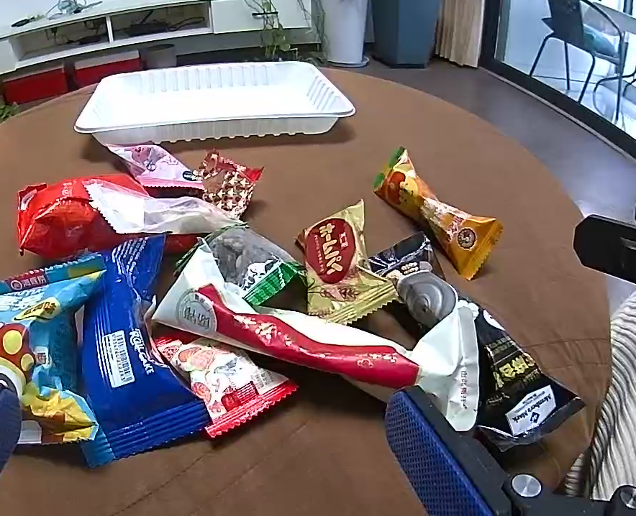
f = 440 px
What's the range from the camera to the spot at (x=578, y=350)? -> I'd say 27.7 cm.
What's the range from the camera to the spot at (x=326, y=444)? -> I'd say 21.6 cm.
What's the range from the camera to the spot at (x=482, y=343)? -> I'd say 22.6 cm.
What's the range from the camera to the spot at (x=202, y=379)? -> I'd say 22.0 cm.
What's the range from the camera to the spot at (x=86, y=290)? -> I'd say 22.1 cm.
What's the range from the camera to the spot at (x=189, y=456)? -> I'd say 20.0 cm.
